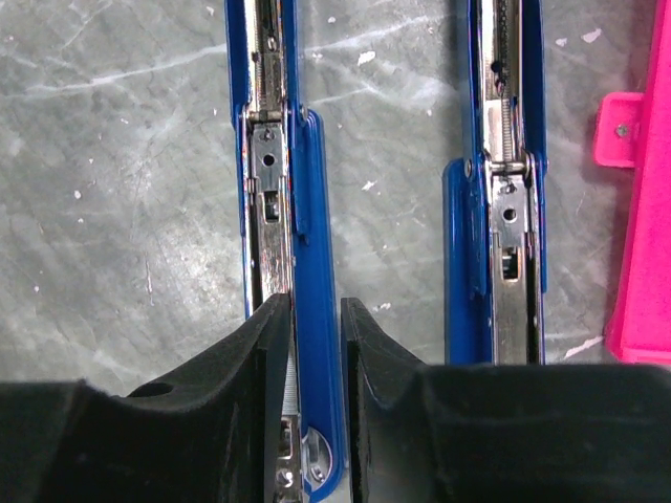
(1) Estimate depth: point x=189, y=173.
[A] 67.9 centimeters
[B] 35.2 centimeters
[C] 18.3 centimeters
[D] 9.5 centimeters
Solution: [C]
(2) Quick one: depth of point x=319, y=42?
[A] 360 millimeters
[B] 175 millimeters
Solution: [B]
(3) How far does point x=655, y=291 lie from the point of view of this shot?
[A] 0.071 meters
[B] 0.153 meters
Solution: [B]
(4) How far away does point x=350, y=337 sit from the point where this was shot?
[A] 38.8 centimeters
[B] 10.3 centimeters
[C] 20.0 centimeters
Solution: [B]
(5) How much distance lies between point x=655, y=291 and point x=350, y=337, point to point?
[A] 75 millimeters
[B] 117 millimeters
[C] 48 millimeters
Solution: [B]
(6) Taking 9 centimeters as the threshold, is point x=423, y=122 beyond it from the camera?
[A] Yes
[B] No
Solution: [A]
